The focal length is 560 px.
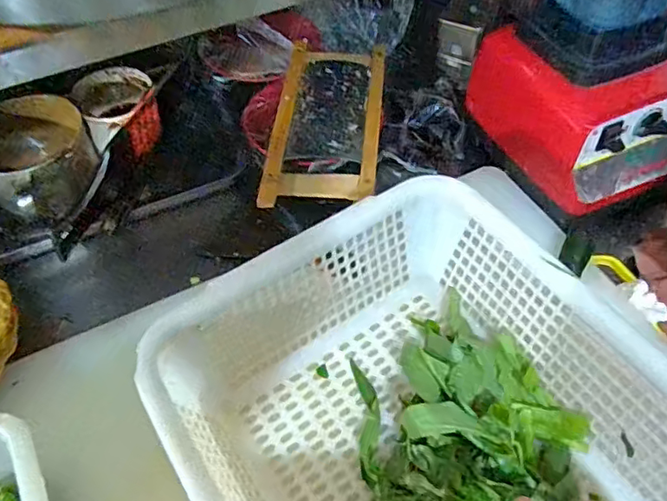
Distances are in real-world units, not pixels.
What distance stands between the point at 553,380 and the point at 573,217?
0.665ft

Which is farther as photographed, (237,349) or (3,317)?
(3,317)

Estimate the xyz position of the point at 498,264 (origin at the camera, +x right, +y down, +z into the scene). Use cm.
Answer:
(15.2, 1.3, 51.9)

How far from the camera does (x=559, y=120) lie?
24.07 inches

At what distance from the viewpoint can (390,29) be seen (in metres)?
0.784

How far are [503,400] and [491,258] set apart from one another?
0.128 m

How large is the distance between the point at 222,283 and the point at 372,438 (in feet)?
0.631

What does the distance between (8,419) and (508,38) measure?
0.639 meters

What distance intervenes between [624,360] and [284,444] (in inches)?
11.62

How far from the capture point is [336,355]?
558mm

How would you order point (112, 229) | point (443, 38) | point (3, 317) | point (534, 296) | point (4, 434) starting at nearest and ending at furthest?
1. point (4, 434)
2. point (534, 296)
3. point (3, 317)
4. point (112, 229)
5. point (443, 38)

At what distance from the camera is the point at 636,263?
63.6 cm

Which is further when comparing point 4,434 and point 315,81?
point 315,81

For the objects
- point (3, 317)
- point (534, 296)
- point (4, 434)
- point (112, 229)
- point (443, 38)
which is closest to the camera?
point (4, 434)

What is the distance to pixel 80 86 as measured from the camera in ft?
2.470

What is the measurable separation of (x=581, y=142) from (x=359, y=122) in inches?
9.57

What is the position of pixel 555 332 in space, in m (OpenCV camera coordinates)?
(0.192, 0.071, 0.488)

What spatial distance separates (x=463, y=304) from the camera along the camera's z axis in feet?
1.872

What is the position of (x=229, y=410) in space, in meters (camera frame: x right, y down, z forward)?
(-0.096, 0.147, 0.517)

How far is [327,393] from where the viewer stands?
1.755 feet

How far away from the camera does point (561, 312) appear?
47.5 cm

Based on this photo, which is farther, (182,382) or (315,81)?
(315,81)

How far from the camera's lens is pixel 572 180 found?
0.606 meters
